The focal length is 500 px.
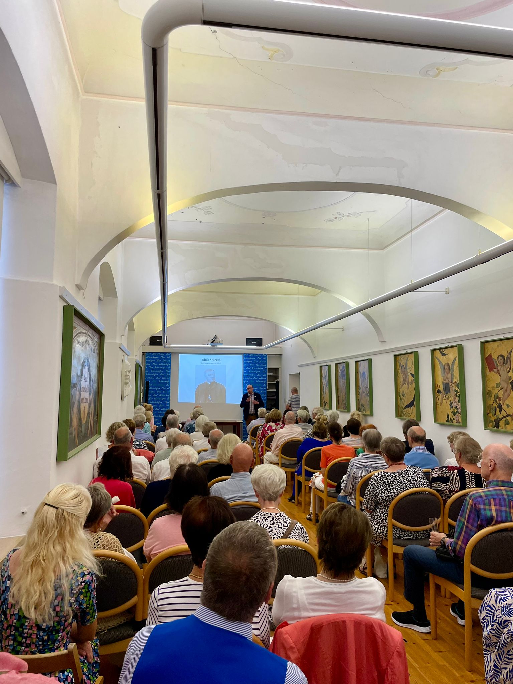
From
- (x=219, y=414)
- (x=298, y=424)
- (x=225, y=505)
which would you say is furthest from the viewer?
(x=219, y=414)

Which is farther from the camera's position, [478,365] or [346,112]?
[478,365]

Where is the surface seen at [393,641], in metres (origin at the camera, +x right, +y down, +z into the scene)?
(0.40, 0.86, 1.44)

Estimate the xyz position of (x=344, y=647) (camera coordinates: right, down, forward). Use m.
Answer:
(0.26, 0.89, 1.46)

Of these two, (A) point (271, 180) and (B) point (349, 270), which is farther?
(B) point (349, 270)

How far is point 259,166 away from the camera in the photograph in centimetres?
434

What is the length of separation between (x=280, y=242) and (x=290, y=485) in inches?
157

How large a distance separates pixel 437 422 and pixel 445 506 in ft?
11.9

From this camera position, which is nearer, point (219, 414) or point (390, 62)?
point (390, 62)

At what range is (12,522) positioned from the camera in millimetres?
2936

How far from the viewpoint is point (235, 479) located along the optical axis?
11.7ft

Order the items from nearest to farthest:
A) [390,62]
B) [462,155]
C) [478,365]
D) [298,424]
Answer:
1. [390,62]
2. [462,155]
3. [478,365]
4. [298,424]

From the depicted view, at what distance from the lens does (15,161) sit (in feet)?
9.91

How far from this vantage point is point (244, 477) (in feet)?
11.8

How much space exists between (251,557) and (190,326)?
52.2 ft

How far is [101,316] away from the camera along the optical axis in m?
7.36

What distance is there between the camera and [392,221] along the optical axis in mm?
7543

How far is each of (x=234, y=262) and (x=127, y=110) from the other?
4277 millimetres

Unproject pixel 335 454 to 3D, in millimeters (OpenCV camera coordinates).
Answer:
(898, 1273, 5645)

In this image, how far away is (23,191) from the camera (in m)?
3.19

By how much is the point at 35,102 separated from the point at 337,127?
2681mm

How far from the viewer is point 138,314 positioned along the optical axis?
11742 mm

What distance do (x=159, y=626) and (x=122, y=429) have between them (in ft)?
12.3
